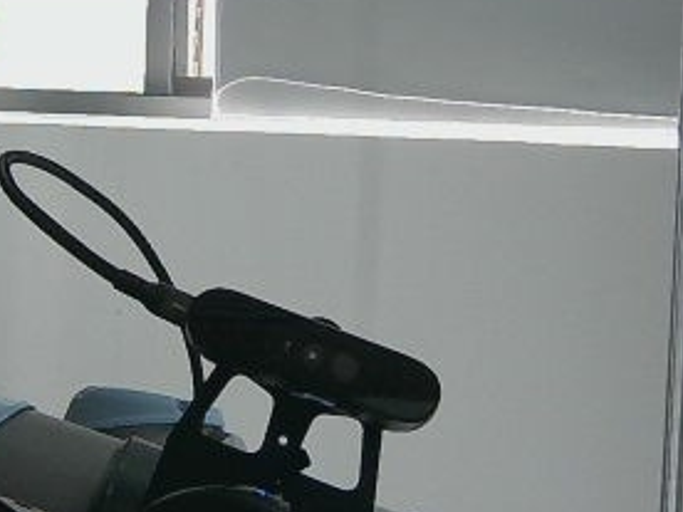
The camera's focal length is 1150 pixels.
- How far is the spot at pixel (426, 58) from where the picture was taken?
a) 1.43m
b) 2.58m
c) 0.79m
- b) 2.58m
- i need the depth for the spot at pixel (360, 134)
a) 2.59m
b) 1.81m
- a) 2.59m
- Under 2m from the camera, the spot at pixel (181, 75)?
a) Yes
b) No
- b) No
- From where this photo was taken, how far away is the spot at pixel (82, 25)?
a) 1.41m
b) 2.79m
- b) 2.79m
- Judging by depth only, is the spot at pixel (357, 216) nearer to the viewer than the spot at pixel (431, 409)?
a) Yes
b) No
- b) No
